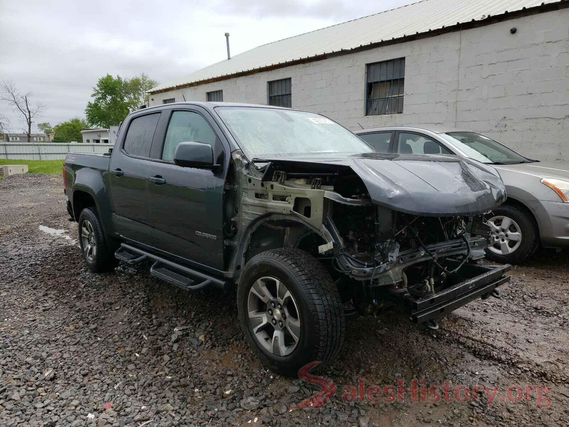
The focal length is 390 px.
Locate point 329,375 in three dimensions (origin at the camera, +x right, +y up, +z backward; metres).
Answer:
(0.30, -1.10, -2.68)

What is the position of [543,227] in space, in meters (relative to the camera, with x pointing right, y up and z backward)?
(2.99, -0.16, -4.55)

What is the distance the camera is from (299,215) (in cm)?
259

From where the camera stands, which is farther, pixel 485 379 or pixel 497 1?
pixel 497 1

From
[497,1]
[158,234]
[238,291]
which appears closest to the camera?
[238,291]

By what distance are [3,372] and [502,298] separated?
172 inches

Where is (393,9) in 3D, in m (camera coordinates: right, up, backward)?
(4.07, 7.63, -14.78)

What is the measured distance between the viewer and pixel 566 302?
12.7ft

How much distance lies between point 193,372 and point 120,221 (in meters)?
2.19

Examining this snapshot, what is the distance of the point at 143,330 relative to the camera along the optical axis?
3383 mm

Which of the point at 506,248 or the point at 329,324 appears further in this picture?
the point at 506,248

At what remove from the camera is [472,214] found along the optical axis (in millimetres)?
2479

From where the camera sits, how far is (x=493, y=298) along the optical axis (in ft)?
13.2

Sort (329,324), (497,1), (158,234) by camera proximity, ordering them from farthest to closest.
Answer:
(497,1)
(158,234)
(329,324)

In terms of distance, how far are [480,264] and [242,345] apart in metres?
1.95

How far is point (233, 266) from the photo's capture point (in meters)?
3.09

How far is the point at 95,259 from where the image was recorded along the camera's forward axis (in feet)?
15.5

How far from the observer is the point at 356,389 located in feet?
8.39

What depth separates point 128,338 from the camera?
3256mm

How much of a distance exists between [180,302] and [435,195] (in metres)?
2.68

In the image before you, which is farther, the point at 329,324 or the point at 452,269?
the point at 452,269

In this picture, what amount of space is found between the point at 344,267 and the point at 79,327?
8.23 feet

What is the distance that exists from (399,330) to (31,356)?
2.91 meters
